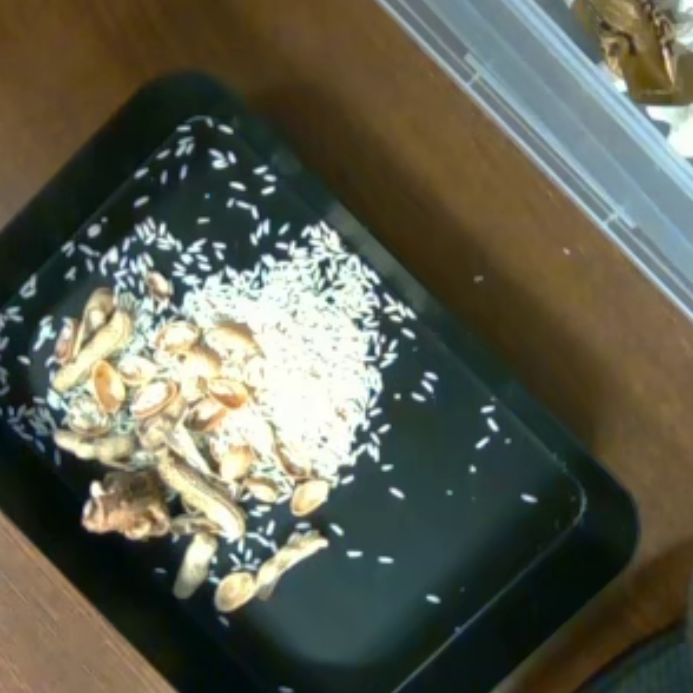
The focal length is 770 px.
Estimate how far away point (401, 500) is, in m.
0.341
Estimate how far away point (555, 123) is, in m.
0.326
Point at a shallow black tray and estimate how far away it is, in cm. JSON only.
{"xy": [350, 656], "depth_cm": 34.4}
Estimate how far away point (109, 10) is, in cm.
34.5
